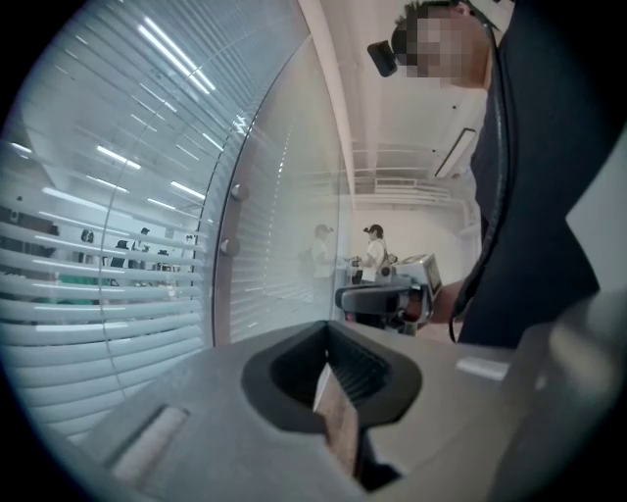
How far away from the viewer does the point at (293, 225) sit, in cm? 45.4 cm
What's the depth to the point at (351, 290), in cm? 16.7 cm
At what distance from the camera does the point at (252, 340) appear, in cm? 6.0 cm
